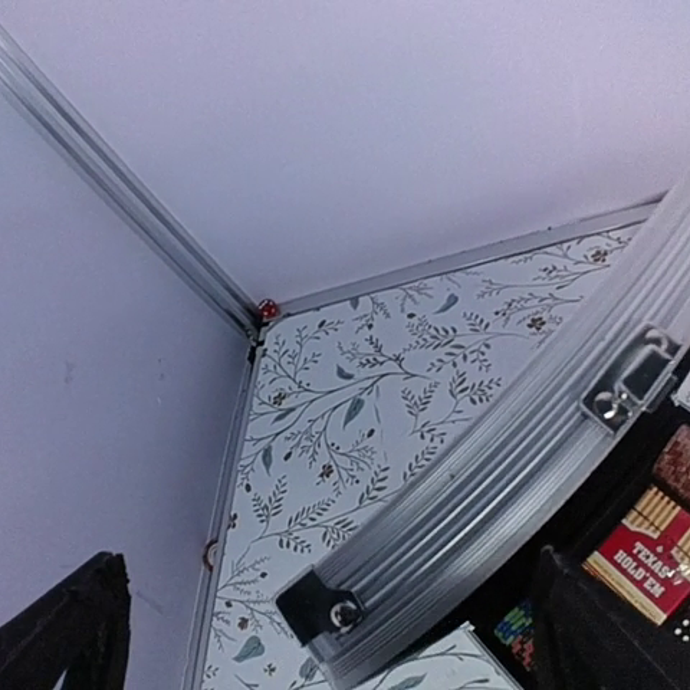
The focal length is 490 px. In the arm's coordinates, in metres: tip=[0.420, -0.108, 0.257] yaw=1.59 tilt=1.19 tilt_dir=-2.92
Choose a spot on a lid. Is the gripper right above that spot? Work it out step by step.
Lid: pixel (446, 532)
Where the gripper would land: (357, 596)
Gap right in the picture: about 0.022 m
Gap up in the picture: about 0.012 m
Picture right, in the arm's axes = (cos(yaw), sin(yaw)) = (cos(1.59), sin(1.59)) = (-0.019, 1.000)
Picture up, in the arm's axes = (-sin(yaw), cos(yaw)) = (-1.000, -0.019)
Move = gap right * picture right + gap up * picture up = 0.022 * (-0.019, 1.000) + 0.012 * (-1.000, -0.019) = (-0.012, 0.022) m
Target = tip + move = (0.420, -0.108) + (-0.012, 0.022) = (0.408, -0.086) m
Distance to move = sqrt((-0.012)^2 + 0.022^2) = 0.025 m
Lined up (within 0.02 m)? 0.025 >= 0.02, so no
